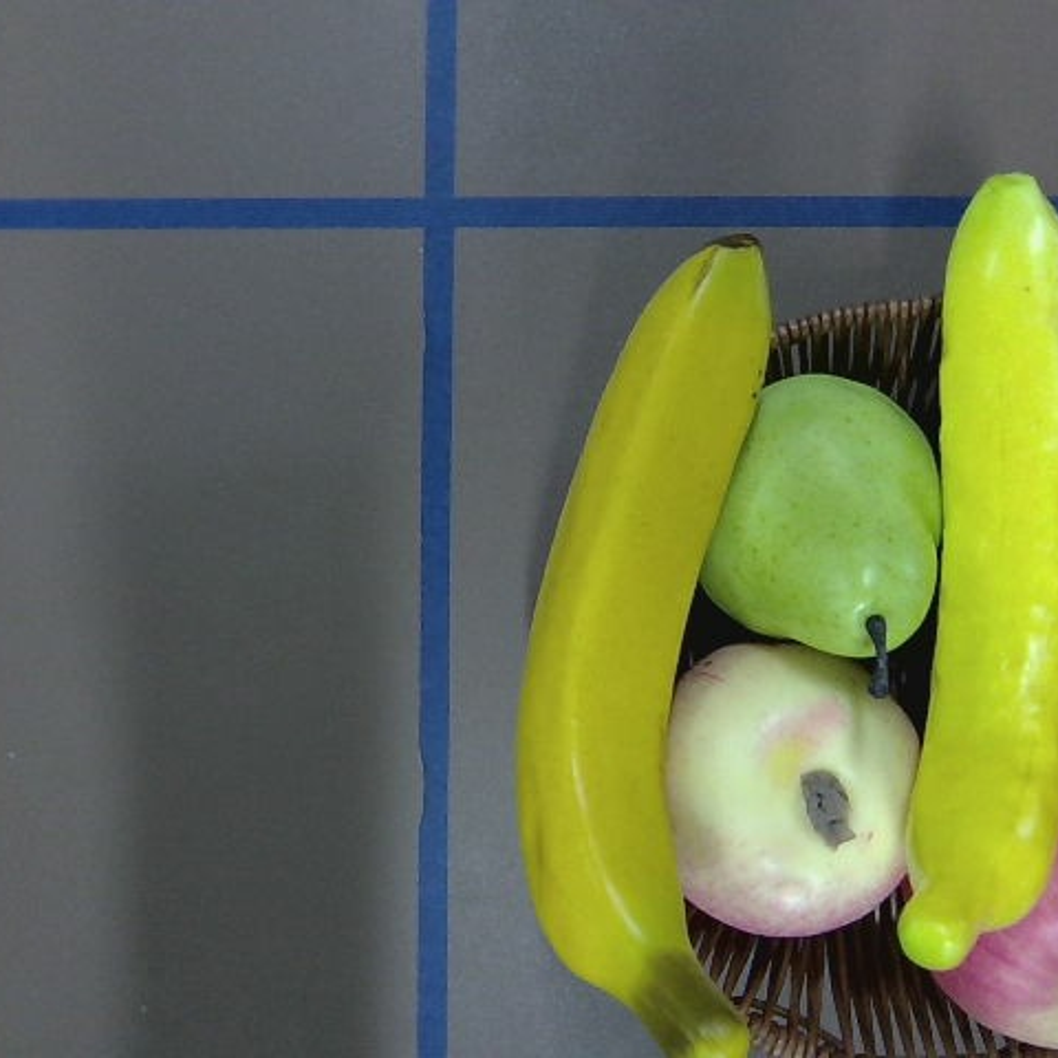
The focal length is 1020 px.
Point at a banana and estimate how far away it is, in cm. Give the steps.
Position in the image: (671, 424)
Edges: (629, 1006), (650, 301)
Span in pixels = √((650 - 629)² + (1006 - 301)²) = 705 px
Actual span ≈ 17.6 cm
Depth = focal length · actual span / span in pixels = 1020 · 17.6 / 705 = 25.5 cm
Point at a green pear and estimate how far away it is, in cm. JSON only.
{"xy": [823, 552], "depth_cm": 25.8}
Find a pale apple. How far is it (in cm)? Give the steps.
Position in the image: (792, 765)
Edges: (792, 644), (792, 935)
Span in pixels = 935 - 644 = 291 px
Actual span ≈ 7.7 cm
Depth = focal length · actual span / span in pixels = 1020 · 7.7 / 291 = 27.0 cm
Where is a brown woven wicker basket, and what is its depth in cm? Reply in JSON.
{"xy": [836, 992], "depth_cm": 31.5}
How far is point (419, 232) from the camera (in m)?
0.34
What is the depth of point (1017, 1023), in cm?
27.4
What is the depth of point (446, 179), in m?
0.34
